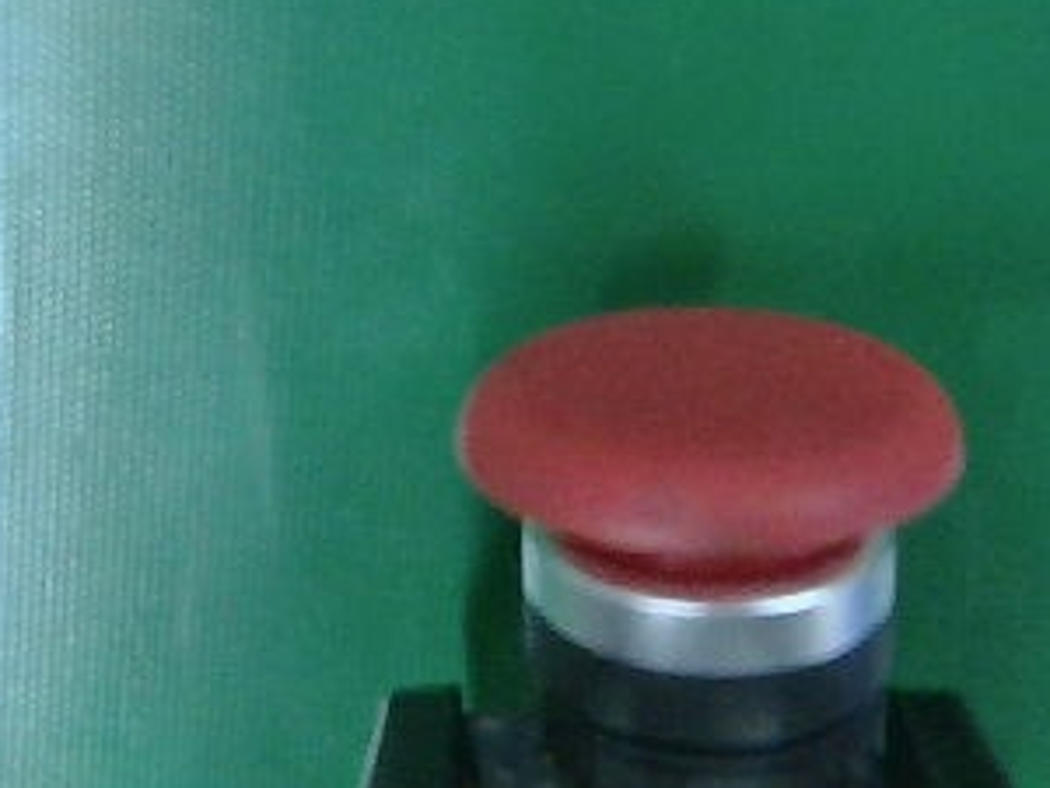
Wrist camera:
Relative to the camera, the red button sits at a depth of 127 millimetres.
